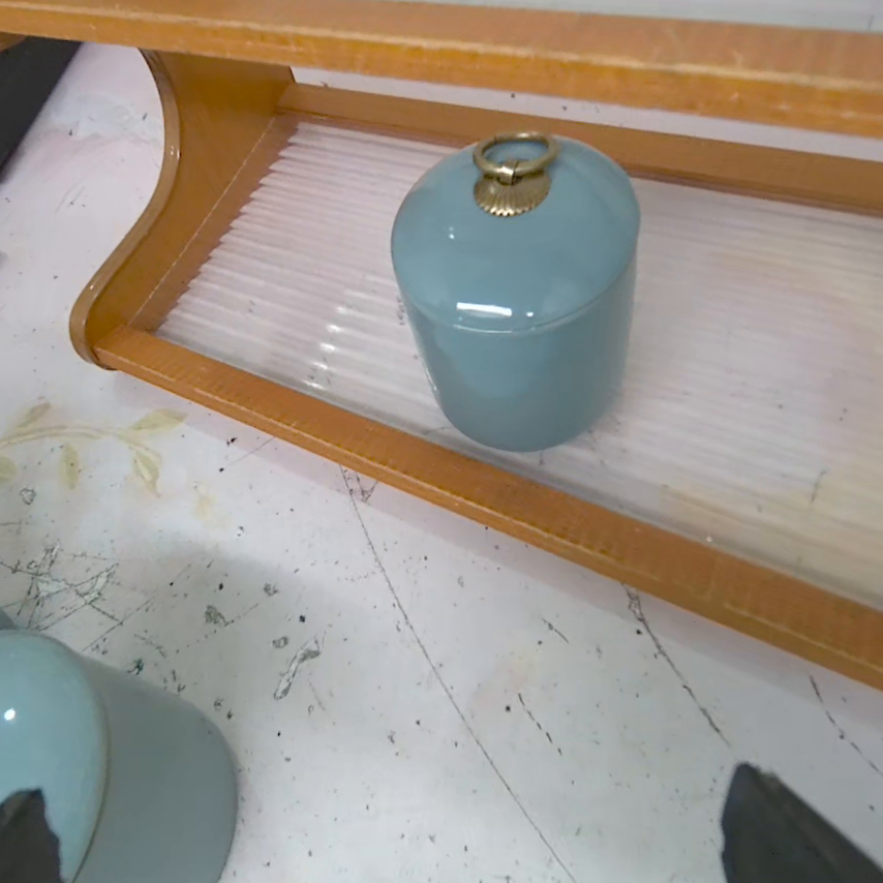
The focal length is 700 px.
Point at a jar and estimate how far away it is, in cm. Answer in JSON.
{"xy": [11, 717], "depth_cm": 17.8}
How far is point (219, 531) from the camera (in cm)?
29.6
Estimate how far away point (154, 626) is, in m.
0.282
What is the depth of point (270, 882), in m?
0.228
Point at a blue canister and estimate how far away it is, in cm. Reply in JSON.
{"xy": [521, 217], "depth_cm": 19.8}
